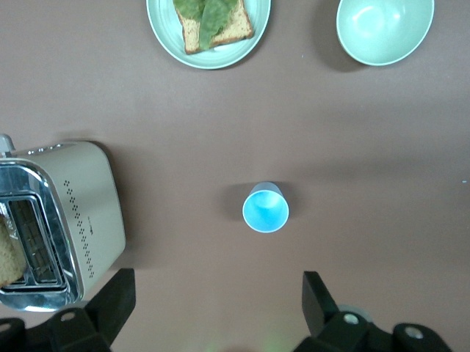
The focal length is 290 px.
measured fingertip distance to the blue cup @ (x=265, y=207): 40.4 centimetres
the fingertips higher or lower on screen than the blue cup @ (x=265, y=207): lower
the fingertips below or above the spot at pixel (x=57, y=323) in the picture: above
